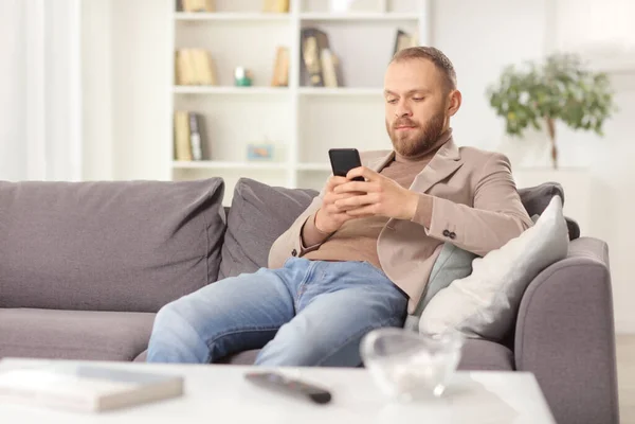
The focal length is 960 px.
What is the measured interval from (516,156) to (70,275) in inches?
117

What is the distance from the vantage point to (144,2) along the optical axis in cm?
534

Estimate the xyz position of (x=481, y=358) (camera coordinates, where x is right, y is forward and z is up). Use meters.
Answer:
(0.34, 2.00, -0.31)

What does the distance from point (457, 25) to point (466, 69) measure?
0.24m

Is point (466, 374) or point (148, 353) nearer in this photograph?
point (466, 374)

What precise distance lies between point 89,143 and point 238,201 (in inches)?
98.0

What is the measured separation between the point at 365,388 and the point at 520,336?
676mm

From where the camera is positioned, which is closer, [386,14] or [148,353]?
[148,353]

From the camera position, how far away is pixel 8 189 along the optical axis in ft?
9.51

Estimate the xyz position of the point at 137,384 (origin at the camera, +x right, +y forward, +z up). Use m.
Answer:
(-0.25, 1.34, -0.24)

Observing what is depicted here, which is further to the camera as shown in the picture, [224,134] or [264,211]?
[224,134]

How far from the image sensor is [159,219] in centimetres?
278

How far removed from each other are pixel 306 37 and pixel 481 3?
0.96 metres

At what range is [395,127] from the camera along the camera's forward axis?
2467 mm

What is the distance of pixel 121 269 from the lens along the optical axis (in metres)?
2.72

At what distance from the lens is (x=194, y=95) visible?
528 cm

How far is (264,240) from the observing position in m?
2.69

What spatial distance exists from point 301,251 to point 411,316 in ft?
1.10

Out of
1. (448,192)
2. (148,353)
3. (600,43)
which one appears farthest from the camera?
(600,43)

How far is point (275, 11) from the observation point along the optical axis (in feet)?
16.7

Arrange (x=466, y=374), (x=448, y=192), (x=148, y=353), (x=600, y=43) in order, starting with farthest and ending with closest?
(x=600, y=43), (x=448, y=192), (x=148, y=353), (x=466, y=374)

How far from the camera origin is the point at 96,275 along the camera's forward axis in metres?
2.73

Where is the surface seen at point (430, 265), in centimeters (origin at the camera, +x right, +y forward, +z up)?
(26, 225, -13)
